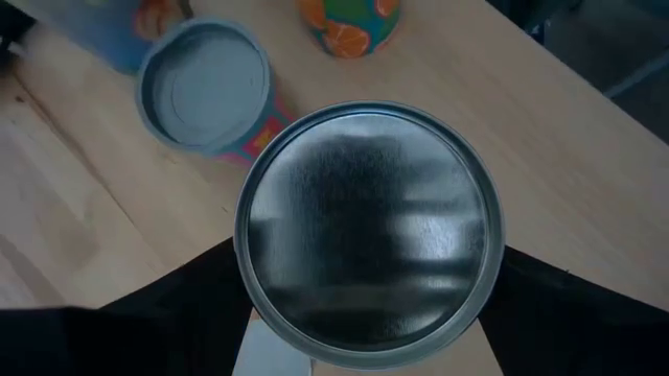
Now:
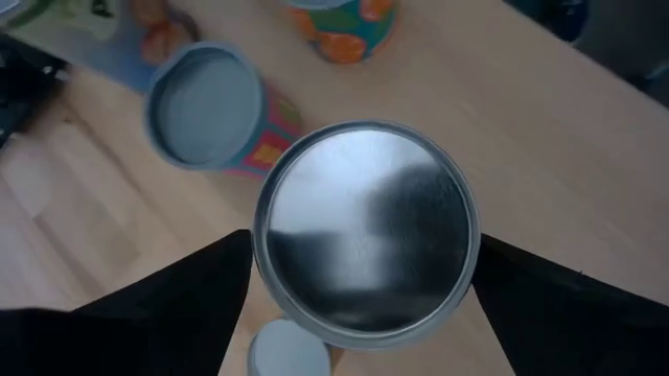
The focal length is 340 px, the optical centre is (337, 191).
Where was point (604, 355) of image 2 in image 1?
on the gripper
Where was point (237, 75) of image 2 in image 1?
[243, 56]
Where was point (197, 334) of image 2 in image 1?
on the gripper
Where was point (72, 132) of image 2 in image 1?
[25, 111]
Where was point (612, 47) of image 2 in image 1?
hidden
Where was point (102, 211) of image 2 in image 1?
[57, 201]
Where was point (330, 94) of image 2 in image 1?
[330, 88]
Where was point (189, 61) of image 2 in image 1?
[190, 37]
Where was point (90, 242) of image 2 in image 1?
[39, 235]
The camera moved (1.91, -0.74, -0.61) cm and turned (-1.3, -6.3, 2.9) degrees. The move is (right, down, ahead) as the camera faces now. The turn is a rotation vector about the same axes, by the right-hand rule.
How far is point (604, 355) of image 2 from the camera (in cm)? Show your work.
Match in image 1: it moves with the camera, so can't triangulate
Depth: about 6.0 cm
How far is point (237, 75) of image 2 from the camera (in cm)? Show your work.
Match in image 1: (243, 56)
Lens distortion: small
Without the rotation = (243, 56) rotated by (1.3, 6.3, -2.9) degrees = (275, 54)
Shift in x = 275 - 237 = 38 px
Pixels from centre = 275 - 337 = -62 px
Depth = (focal length * move right - pixels from centre * move ahead) / shift = (340 * 1.91 - (-62) * (-0.61)) / 38 = (649.4 - 37.82) / 38 = 611.58 / 38 = 16.1 cm
